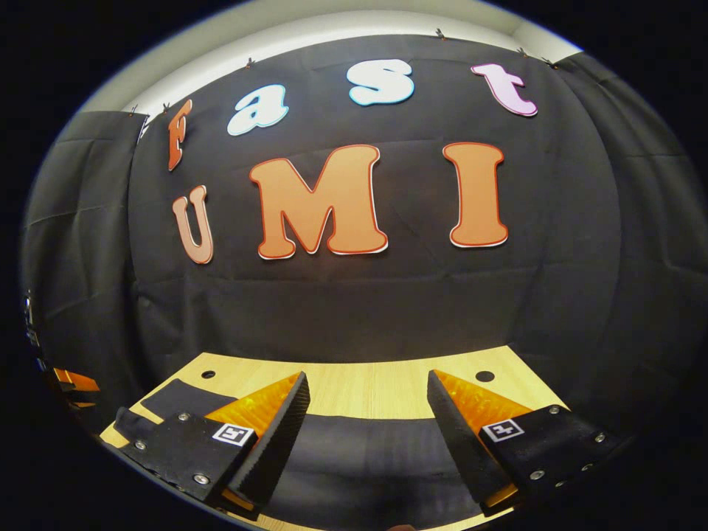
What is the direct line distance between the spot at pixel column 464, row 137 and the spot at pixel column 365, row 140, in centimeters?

24.4

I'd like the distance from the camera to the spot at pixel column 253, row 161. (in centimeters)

52.1

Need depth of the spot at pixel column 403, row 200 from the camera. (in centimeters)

50.6

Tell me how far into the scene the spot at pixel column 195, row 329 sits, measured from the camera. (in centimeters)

71.3

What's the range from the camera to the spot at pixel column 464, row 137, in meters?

0.451

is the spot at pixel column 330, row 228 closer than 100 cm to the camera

yes

